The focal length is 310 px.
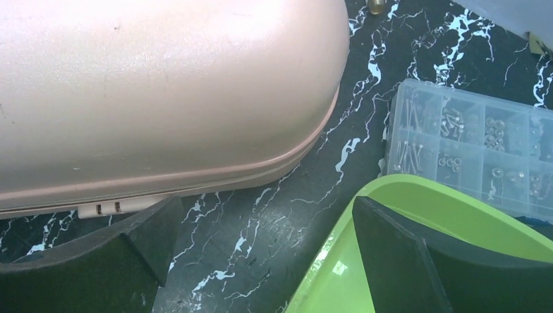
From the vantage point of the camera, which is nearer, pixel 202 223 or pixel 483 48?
pixel 202 223

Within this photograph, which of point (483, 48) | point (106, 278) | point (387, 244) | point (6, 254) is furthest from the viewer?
point (483, 48)

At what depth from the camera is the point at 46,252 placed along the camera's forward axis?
0.259 feet

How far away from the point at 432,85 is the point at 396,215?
314 mm

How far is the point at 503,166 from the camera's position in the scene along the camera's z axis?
348 millimetres

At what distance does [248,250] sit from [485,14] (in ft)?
1.560

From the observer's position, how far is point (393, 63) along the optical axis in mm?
427

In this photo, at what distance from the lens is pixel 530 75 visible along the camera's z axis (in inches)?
17.08

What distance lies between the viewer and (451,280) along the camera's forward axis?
69 mm

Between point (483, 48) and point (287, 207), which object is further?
point (483, 48)

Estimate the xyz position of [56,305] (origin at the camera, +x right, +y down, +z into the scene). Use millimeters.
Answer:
(-46, 31, 61)

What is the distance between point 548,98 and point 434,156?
0.221m

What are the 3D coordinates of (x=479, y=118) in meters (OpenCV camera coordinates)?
(0.237, -0.045, 0.361)

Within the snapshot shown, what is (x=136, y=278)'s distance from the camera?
98mm

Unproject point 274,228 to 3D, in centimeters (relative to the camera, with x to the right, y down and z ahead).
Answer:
(-0.2, 8.3, 35.0)

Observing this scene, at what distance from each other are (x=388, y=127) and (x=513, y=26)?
0.846ft

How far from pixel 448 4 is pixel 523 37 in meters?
0.116

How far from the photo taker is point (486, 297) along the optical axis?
0.058 meters

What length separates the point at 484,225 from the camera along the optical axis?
305mm

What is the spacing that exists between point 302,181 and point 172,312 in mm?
203

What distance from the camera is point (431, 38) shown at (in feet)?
1.447

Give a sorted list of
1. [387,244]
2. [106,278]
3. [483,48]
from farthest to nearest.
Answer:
[483,48]
[387,244]
[106,278]

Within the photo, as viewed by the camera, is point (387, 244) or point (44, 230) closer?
point (387, 244)
